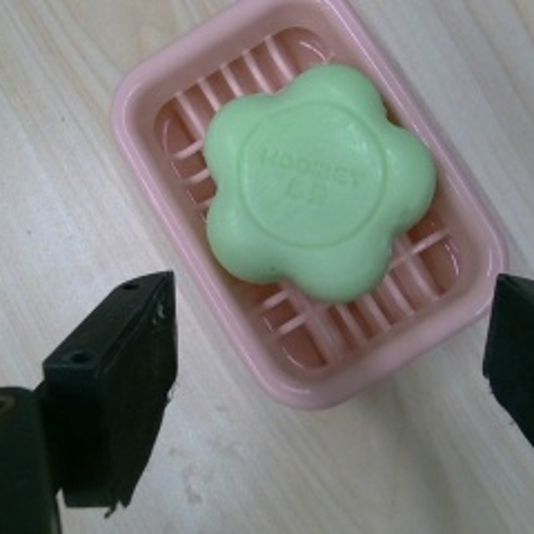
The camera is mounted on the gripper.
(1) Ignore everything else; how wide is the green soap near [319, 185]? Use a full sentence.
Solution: The green soap near [319, 185] has a width of 2.4 inches.
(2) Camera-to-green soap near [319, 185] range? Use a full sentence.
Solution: From the lens, the green soap near [319, 185] is about 4.9 inches away.
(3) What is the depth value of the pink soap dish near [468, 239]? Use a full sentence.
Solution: The pink soap dish near [468, 239] appears at a camera distance of 5.7 inches.
